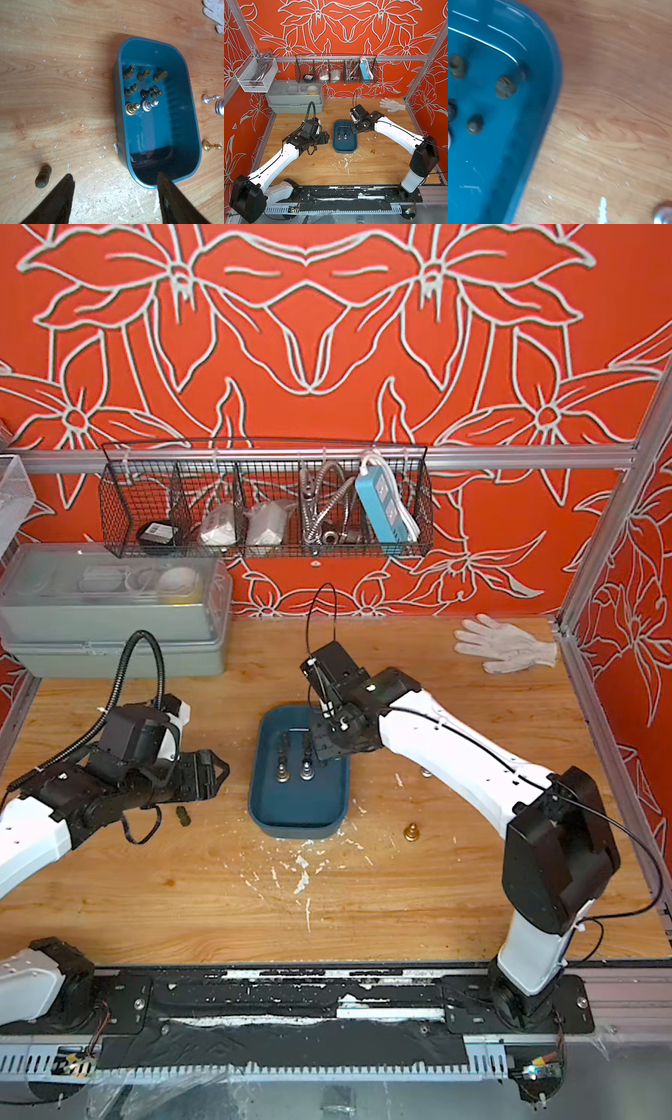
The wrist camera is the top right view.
| the point at (660, 45) distance from lens (cm) | 27 |
| the point at (654, 110) distance from lens (cm) | 27 |
| dist the point at (656, 137) to the point at (660, 45) (cm) | 8 |
| the point at (500, 168) distance to camera (cm) | 23 |
| the point at (608, 158) z distance from camera (cm) | 26 |
| the point at (557, 167) / the point at (500, 168) distance (cm) | 5 |
| depth reading for the point at (557, 167) (cm) | 25 |
